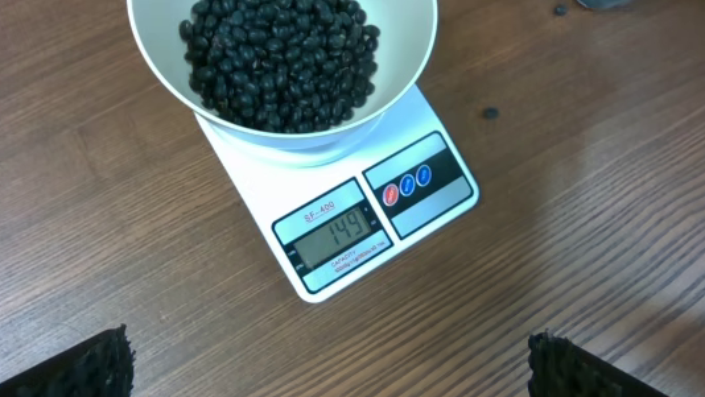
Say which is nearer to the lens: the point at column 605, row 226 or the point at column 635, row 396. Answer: The point at column 635, row 396
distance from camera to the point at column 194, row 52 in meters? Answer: Approx. 0.271 m
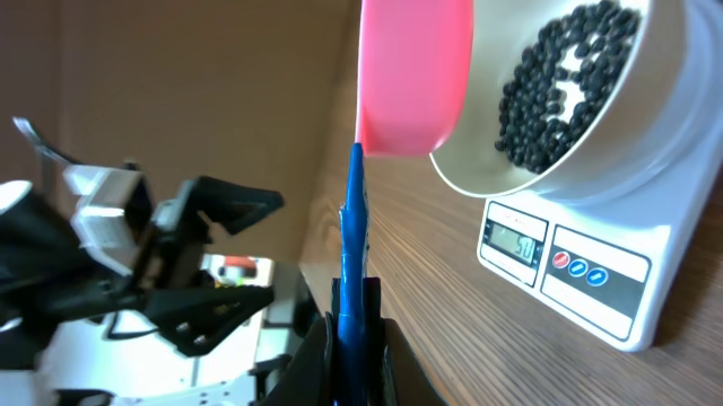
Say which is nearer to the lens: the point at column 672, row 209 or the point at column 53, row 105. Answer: The point at column 672, row 209
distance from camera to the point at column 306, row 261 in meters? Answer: Approx. 0.985 m
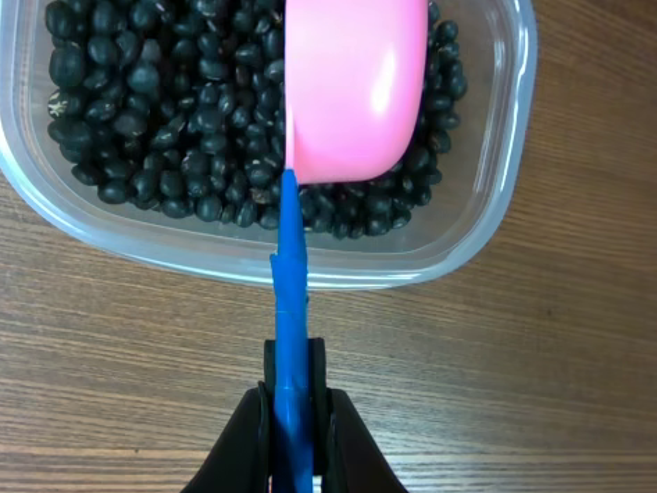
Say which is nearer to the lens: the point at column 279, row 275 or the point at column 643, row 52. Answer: The point at column 279, row 275
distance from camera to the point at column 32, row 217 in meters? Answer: Approx. 0.174 m
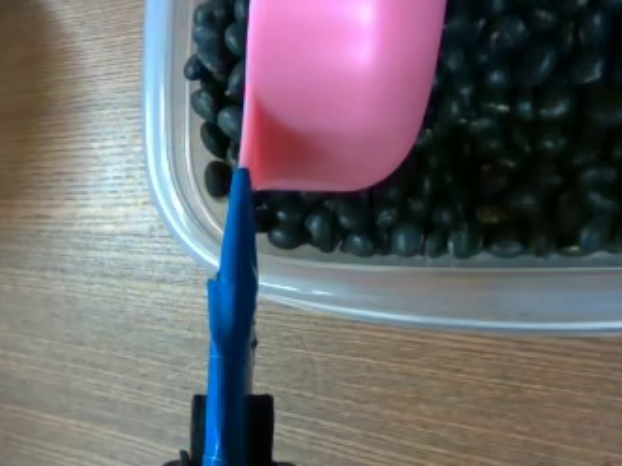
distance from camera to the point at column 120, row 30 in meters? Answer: Approx. 0.252 m
